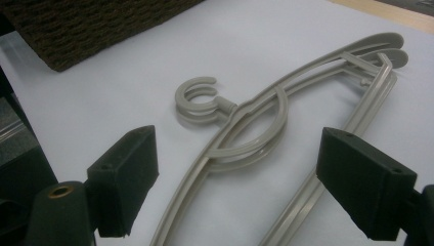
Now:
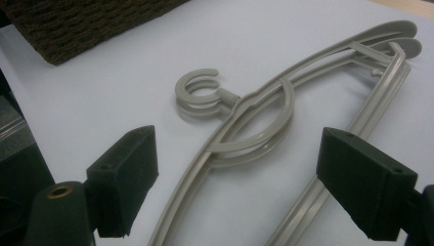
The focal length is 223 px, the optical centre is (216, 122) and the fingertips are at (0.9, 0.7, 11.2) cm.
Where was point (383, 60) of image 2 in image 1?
[371, 70]
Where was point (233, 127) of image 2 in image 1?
[230, 133]
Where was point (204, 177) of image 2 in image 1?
[202, 181]
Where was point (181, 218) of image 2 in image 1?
[181, 220]
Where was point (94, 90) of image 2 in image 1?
[96, 96]
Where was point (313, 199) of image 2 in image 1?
[305, 201]
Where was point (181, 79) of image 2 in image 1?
[181, 86]
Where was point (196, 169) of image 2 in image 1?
[194, 174]
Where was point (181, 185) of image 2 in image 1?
[181, 188]
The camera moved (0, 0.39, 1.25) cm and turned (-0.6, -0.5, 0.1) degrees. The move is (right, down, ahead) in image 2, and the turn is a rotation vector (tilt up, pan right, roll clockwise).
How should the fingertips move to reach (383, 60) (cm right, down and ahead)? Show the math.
Match in image 1: (371, 70)
Lens distortion: small
With the camera's turn undone = (371, 70) rotated by (0.6, 0.5, -0.1) degrees = (374, 67)
Parallax in x = 374 − 383 = -9 px, too small to triangulate
Depth ≈ 23.7 cm
Right of the camera ≈ 17.9 cm
Down from the camera ≈ -6.6 cm
From the fingertips = (right, down, depth) − fingertips = (17.9, -6.6, 23.7) − (0.9, 0.7, 11.2) = (17.0, -7.3, 12.5) cm
Between the fingers? no
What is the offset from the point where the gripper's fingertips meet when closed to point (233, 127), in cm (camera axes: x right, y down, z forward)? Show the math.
Match in image 1: (230, 133)
Lens distortion: small
With the camera's turn undone = (230, 133) rotated by (0.6, 0.5, -0.1) degrees = (232, 131)
Parallax in y = 131 − 127 = 4 px, too small to triangulate
Depth ≈ 21.9 cm
Right of the camera = (x − centre x) × depth / focal length = (233 − 216) × 21.9 / 223 = 1.7 cm
Down from the camera = (y − centre y) × depth / focal length = (127 − 122) × 21.9 / 223 = 0.5 cm
From the fingertips = (right, down, depth) − fingertips = (1.7, 0.5, 21.9) − (0.9, 0.7, 11.2) = (0.8, -0.2, 10.7) cm
Between the fingers? no
